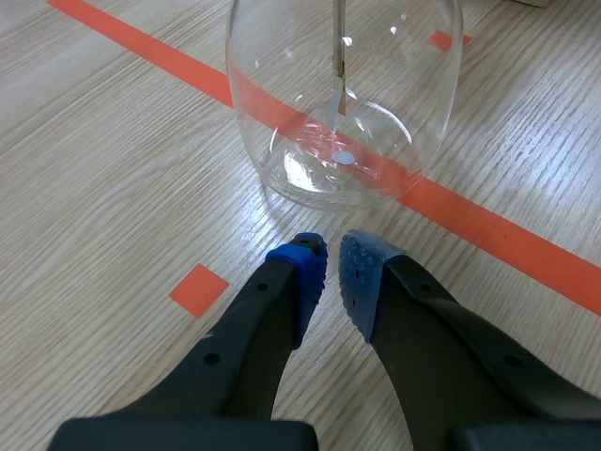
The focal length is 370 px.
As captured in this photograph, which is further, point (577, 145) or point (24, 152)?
point (24, 152)

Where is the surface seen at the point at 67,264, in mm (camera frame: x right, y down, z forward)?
(-117, 16, 181)

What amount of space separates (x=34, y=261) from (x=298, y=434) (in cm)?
19.5

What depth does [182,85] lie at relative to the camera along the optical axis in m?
0.241

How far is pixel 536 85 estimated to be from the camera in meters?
0.203

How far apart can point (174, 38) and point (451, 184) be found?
225 mm

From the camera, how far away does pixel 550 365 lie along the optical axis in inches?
5.21

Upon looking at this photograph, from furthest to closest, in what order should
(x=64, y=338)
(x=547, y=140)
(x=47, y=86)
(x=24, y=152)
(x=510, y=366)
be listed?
1. (x=47, y=86)
2. (x=24, y=152)
3. (x=547, y=140)
4. (x=64, y=338)
5. (x=510, y=366)

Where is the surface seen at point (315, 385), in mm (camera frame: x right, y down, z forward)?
(4, 58, 140)

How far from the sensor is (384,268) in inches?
3.96

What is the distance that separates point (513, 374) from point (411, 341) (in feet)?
0.095

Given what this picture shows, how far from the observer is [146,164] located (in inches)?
8.20

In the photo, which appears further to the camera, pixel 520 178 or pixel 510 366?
pixel 520 178

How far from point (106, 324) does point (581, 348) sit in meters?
0.192

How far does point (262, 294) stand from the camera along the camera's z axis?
0.289 feet

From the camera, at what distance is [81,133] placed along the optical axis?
229 millimetres

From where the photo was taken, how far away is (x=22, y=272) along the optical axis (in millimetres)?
182

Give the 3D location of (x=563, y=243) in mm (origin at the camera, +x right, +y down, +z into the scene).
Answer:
(111, 5, 155)

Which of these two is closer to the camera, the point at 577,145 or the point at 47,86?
the point at 577,145

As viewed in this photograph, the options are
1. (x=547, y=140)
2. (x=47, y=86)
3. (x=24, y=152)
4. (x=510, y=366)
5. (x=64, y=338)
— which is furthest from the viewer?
(x=47, y=86)

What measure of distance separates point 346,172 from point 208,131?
88 millimetres

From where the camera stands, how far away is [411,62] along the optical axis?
0.225m
